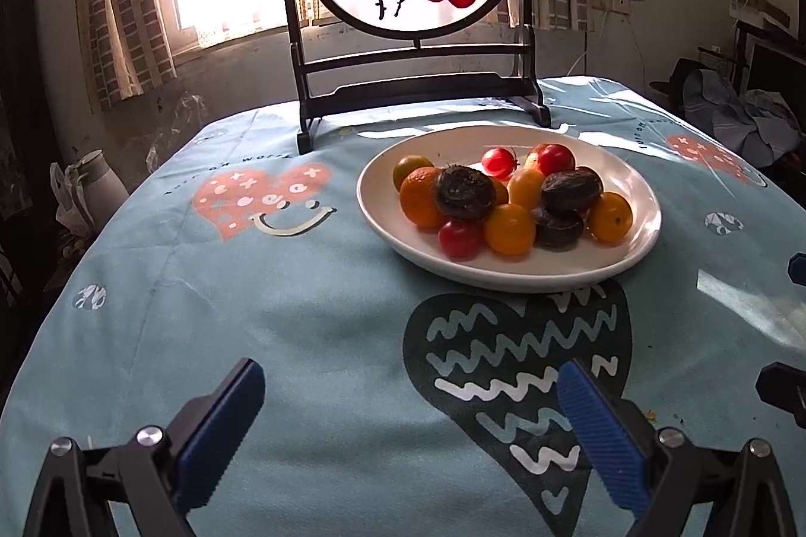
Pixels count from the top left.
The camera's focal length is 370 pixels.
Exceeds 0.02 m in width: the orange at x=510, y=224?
Yes.
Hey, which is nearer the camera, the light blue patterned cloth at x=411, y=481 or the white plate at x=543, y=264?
Pretty sure it's the light blue patterned cloth.
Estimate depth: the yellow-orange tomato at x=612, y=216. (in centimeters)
About 23.3 cm.
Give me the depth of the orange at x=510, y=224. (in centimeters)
The depth is 23.6 cm.
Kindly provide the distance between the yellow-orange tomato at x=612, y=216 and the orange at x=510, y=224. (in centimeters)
~7.9 cm
